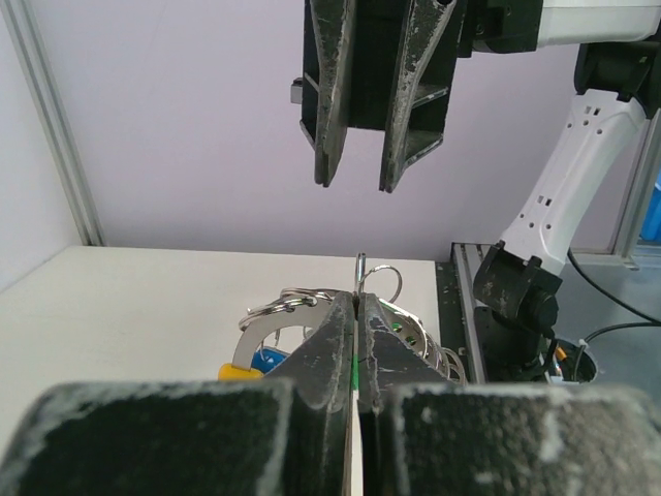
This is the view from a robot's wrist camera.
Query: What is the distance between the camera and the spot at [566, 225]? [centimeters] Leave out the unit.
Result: 45.0
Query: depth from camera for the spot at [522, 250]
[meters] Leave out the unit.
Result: 0.467
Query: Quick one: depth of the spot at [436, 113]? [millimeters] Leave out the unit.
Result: 209
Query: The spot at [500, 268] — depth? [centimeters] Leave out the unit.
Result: 48.1
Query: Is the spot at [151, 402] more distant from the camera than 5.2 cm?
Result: no
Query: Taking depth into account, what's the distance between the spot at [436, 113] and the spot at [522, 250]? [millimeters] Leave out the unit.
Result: 309
